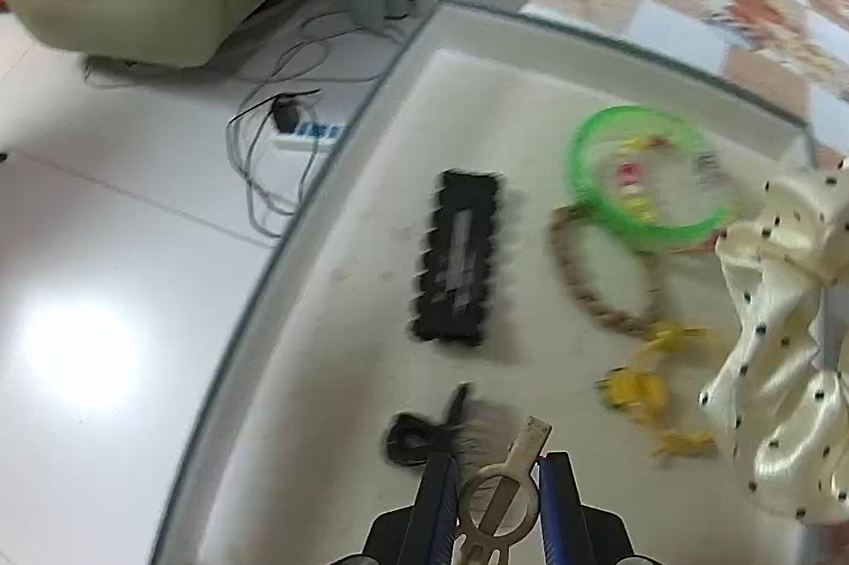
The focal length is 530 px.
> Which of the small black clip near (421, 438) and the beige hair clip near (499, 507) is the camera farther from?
small black clip
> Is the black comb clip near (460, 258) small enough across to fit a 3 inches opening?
yes
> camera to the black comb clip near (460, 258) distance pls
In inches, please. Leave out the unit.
8.1
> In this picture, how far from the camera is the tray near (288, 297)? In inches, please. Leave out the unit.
7.6
